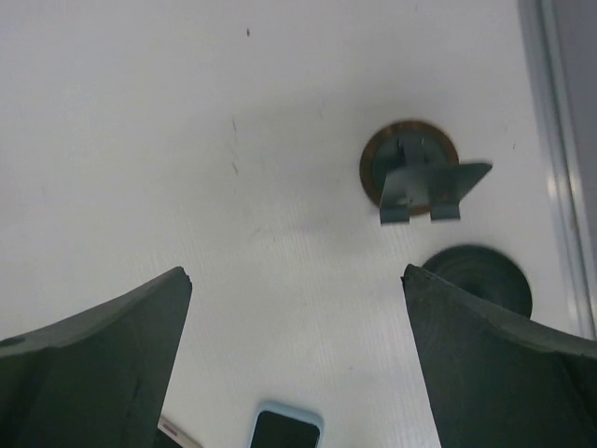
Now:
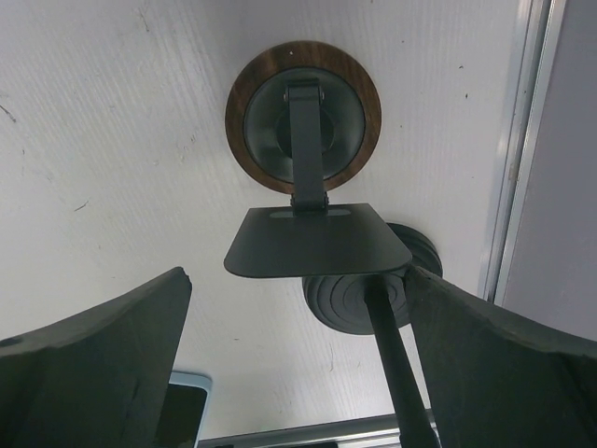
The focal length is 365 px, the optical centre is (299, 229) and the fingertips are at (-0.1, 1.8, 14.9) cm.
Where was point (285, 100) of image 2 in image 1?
[400, 145]
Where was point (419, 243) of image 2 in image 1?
[502, 261]
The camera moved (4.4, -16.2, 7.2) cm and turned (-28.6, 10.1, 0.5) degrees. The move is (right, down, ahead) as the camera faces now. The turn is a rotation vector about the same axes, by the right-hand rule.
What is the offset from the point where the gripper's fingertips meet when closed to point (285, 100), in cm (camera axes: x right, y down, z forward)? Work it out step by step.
Match in image 1: (400, 145)
Lens distortion: small
Corrected for the turn = (400, 145) rotated by (28.6, -10.1, -0.5) degrees = (349, -87)
Shift in y = -87 - 100 = -187 px
Pixels from centre = -87 - 229 = -316 px
Depth = (focal length * move down - pixels from centre * move ahead) / shift = (365 * (-16.2) - (-316) * 7.2) / (-187) = (-5913 - (-2275.2)) / (-187) = -3637.8 / (-187) = 19.5 cm
Right of the camera = (x - centre x) * depth / focal length = (285 - 299) * 19.5 / 365 = -0.7 cm
Down from the camera = (y - centre y) * depth / focal length = (100 - 229) * 19.5 / 365 = -6.9 cm
Offset = (right, down, depth) - fingertips = (-0.7, -6.9, 19.5) - (-0.1, 1.8, 14.9) = (-0.6, -8.7, 4.6) cm
Would closing now pinch that exact spot? no
